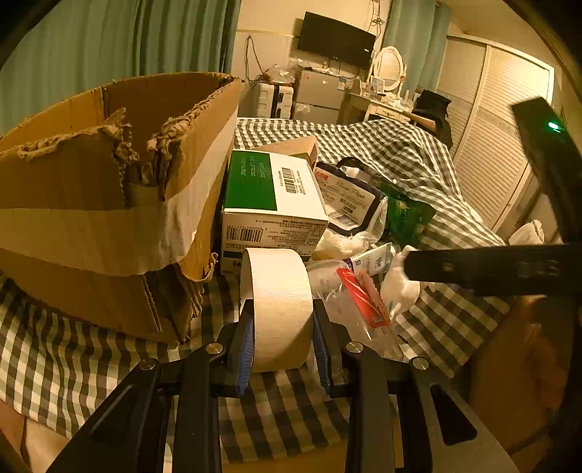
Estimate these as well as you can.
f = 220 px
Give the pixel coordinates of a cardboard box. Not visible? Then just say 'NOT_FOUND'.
109,204
